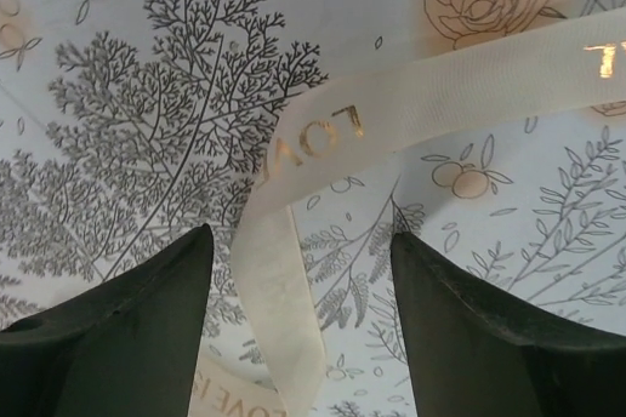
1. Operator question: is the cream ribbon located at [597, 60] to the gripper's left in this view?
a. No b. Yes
a.
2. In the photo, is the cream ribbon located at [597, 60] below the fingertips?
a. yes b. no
b.
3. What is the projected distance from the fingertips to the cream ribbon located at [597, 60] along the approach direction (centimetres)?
0.9 centimetres
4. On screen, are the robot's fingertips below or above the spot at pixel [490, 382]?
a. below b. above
b.
